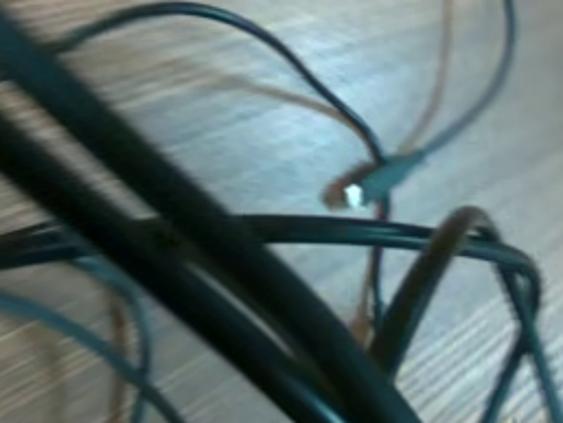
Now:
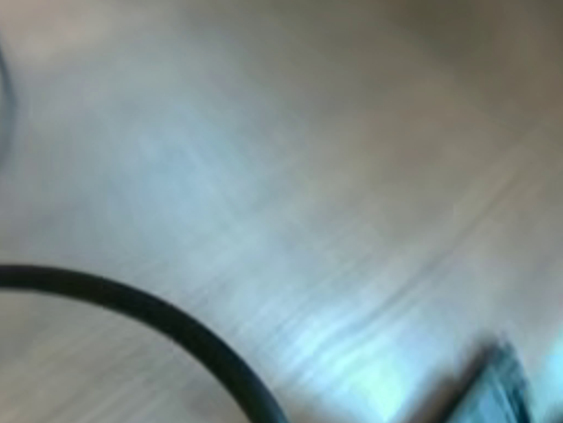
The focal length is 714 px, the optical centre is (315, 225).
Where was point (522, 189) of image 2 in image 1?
out of view
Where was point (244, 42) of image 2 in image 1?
out of view
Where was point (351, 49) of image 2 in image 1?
out of view
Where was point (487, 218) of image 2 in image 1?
out of view
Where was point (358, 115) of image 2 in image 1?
out of view
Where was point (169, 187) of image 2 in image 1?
out of view
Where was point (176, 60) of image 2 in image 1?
out of view
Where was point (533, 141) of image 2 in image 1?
out of view
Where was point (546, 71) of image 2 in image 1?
out of view
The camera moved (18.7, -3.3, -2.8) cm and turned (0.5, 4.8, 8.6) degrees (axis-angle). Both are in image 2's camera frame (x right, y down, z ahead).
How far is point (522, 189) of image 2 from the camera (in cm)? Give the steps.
Same point in image 1: out of view, so can't triangulate
Depth ~ 68.7 cm
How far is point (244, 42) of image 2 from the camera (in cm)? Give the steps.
Same point in image 1: out of view, so can't triangulate
Depth ~ 47.1 cm
